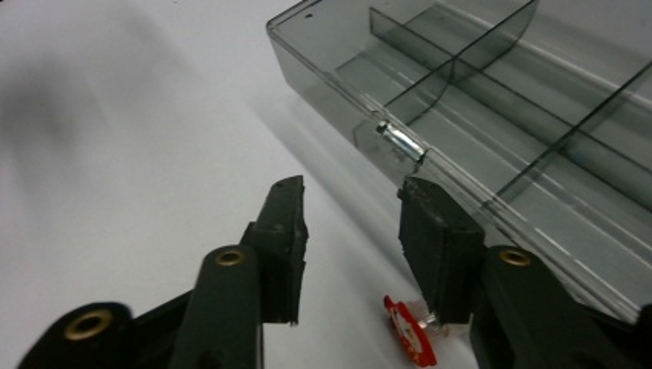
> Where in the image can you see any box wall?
(x=331, y=85)
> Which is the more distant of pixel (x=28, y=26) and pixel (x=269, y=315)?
Pixel (x=28, y=26) is deeper.
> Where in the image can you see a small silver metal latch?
(x=400, y=142)
